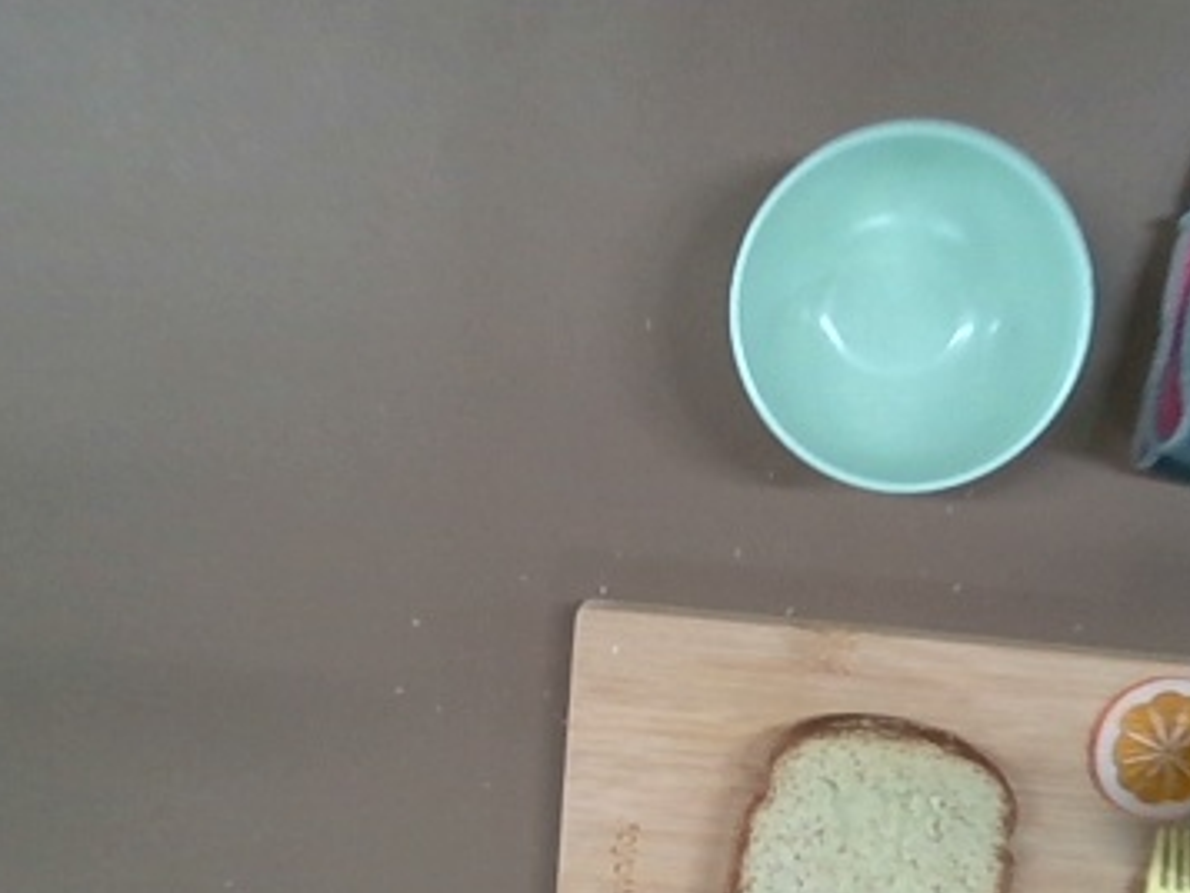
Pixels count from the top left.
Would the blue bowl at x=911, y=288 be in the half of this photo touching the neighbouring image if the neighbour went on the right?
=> Yes.
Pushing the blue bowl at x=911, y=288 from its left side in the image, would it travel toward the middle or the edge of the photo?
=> The edge.
